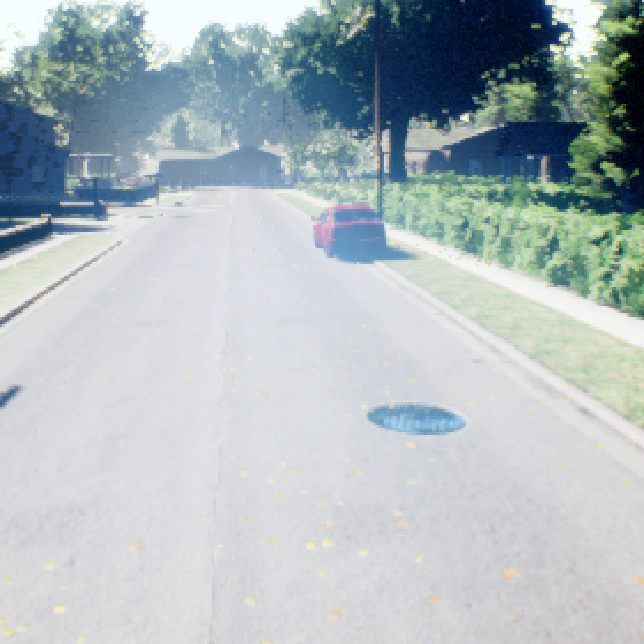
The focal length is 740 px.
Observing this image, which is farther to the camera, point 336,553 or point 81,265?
point 81,265

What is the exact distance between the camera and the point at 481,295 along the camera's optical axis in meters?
16.8

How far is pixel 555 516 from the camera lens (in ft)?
22.8

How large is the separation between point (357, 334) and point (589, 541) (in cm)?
722

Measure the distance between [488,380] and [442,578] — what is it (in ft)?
17.3

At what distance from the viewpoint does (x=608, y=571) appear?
6116 millimetres

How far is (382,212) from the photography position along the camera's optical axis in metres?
37.1

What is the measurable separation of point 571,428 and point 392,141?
171 feet

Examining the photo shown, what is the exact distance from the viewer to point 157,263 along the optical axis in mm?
22757

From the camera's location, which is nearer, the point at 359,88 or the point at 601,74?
the point at 601,74

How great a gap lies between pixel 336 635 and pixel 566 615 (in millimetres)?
1552

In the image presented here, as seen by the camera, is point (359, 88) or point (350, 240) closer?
point (350, 240)

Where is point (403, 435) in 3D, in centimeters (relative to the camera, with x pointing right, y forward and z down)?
(85, 866, 116)

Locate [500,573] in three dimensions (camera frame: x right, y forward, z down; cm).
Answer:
(124, 599, 173)

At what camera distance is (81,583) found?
5599 millimetres

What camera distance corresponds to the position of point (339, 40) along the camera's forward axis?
47318 millimetres

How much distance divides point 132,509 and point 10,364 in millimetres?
5529

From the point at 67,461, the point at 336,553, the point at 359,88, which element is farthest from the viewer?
the point at 359,88

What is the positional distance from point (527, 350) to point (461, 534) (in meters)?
6.02

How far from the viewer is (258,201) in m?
63.6

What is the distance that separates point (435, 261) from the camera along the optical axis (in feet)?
74.2

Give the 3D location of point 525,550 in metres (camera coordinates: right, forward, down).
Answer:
(1.51, 6.35, 1.66)

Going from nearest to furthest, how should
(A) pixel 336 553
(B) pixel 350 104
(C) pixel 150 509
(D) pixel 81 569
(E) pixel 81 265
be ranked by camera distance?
(D) pixel 81 569 < (A) pixel 336 553 < (C) pixel 150 509 < (E) pixel 81 265 < (B) pixel 350 104
